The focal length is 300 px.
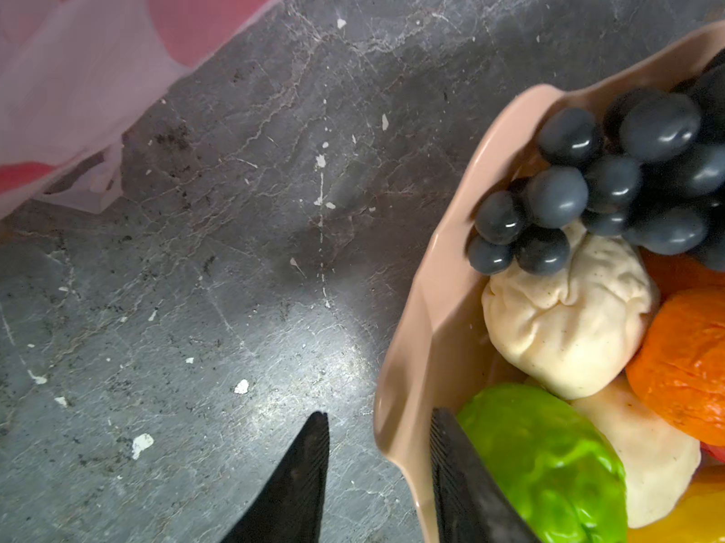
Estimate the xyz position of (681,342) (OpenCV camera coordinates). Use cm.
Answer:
(11.8, 2.5, 10.6)

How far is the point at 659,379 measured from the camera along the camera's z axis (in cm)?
11.1

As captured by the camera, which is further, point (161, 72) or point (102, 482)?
point (102, 482)

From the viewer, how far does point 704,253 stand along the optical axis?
10.3 centimetres

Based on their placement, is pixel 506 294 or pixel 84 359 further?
pixel 84 359

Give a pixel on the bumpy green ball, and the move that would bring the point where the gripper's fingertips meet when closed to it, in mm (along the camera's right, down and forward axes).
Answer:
[544,465], offset (54, 9, 0)

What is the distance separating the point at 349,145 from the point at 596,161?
0.342ft

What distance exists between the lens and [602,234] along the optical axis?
0.11 meters

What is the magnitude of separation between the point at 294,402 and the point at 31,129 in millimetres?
159

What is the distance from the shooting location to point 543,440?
3.89 inches

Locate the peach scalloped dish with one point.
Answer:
(421, 338)

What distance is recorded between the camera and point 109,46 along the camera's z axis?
0.13 meters

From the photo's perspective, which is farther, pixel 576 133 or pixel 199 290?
pixel 199 290

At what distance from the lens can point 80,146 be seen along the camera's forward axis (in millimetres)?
133

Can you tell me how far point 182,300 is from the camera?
5.86 inches

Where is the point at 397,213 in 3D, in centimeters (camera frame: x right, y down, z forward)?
(1.9, -2.9, 15.9)

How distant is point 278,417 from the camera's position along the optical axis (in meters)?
0.17

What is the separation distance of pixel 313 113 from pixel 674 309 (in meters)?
0.17

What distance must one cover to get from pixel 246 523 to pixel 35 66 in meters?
0.18
